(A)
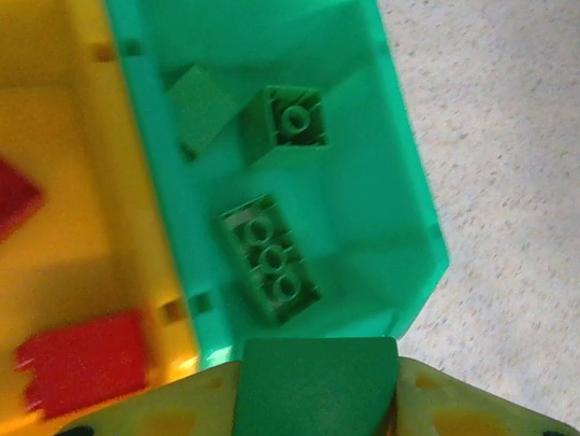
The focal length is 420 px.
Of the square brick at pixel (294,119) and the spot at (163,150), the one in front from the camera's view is the spot at (163,150).
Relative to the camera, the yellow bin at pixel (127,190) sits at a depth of 139 millimeters.
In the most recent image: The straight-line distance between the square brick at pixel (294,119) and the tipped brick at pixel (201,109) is 48 millimeters.
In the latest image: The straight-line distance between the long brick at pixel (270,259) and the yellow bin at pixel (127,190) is 93 millimeters.
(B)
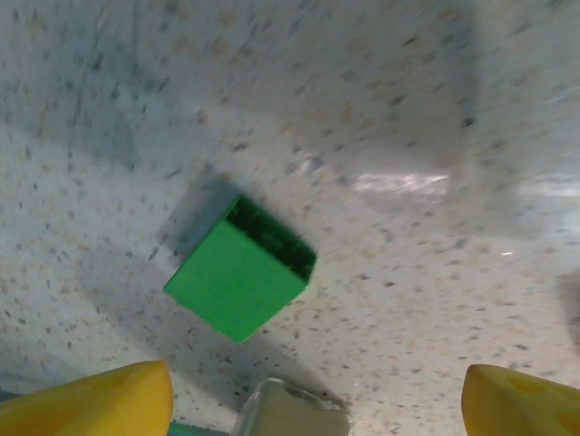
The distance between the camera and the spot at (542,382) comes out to 75 millimeters.
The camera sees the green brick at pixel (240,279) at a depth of 125 millimeters.
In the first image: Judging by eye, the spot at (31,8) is 153 millimeters from the camera.
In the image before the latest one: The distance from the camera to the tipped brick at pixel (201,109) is 216 millimeters.
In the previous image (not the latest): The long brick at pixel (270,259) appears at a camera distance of 215 millimeters.
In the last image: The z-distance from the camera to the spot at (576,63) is 88 millimeters.
